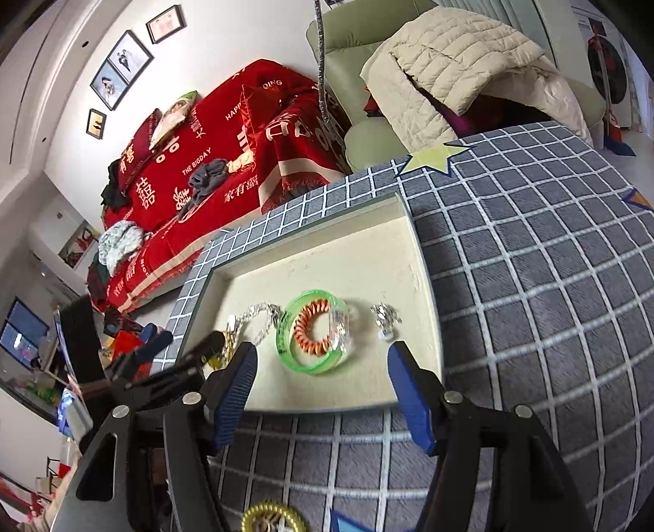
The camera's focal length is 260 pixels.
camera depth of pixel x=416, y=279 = 8.7 in
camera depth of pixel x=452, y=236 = 9.1 in
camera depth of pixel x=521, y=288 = 6.4 in
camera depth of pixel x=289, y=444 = 6.8 in
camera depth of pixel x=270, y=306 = 11.1 in
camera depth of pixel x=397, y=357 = 3.9 in
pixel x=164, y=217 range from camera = 68.9 in
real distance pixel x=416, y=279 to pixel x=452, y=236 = 2.4 in
